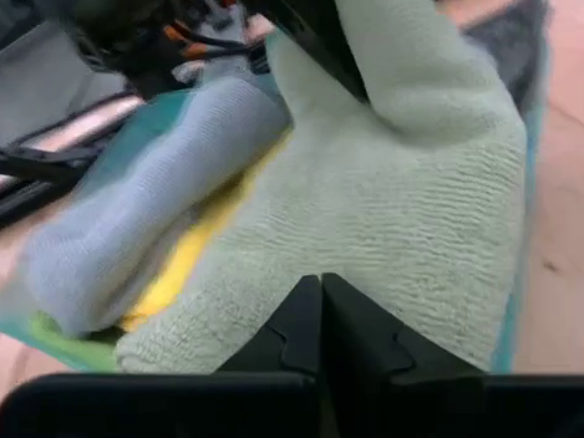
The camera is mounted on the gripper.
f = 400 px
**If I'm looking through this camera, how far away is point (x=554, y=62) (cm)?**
24.3 centimeters

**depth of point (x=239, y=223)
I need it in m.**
0.153 meters

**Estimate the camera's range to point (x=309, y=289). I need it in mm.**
93 millimeters

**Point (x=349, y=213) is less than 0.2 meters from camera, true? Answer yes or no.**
yes

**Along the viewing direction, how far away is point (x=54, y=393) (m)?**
0.034 meters

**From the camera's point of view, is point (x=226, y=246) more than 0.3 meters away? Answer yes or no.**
no

